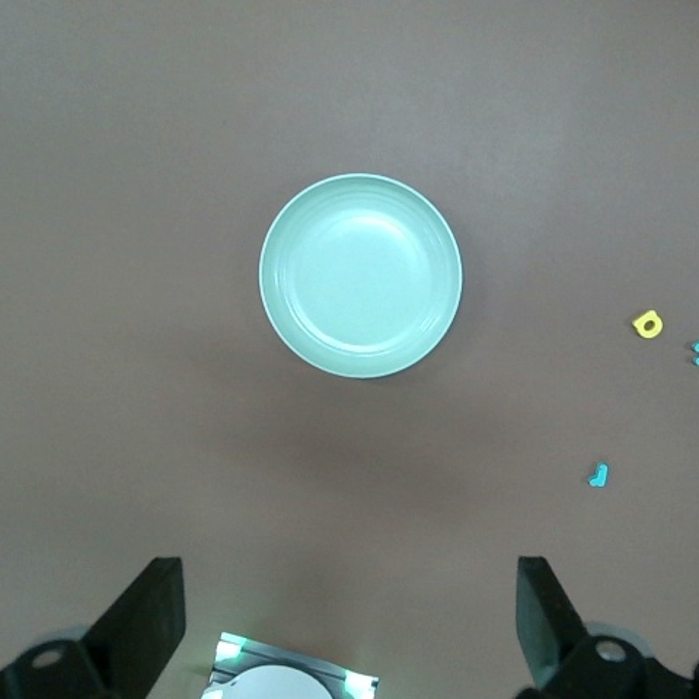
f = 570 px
remaining gripper advance to the green plate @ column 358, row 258 ... 0.412 meters.
